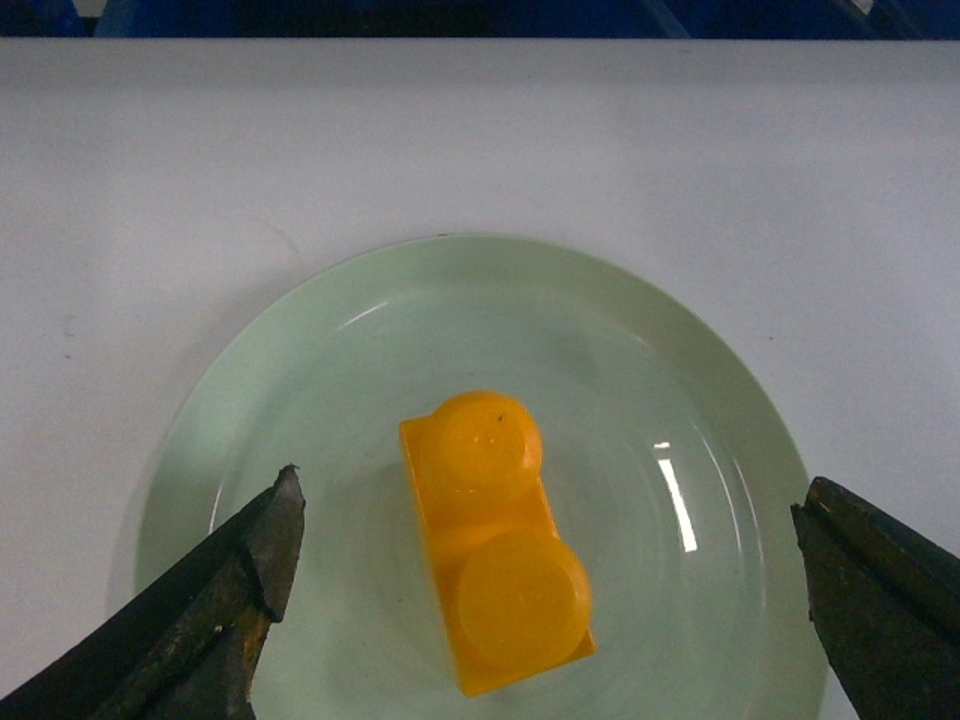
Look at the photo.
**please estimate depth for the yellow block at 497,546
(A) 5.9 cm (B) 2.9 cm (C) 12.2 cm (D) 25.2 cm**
(C) 12.2 cm

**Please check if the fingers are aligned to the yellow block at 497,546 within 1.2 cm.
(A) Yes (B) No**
(B) No

